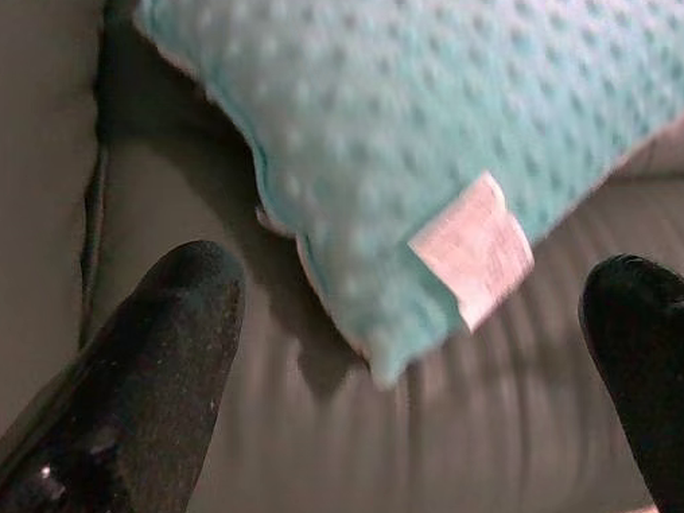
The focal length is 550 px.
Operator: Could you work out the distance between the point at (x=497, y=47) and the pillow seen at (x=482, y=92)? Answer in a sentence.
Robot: It's about 1.1 inches.
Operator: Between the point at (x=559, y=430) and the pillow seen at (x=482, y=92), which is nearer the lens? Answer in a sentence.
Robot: The pillow seen at (x=482, y=92) is in front.
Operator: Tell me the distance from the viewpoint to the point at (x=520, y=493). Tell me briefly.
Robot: 11.8 inches or so.
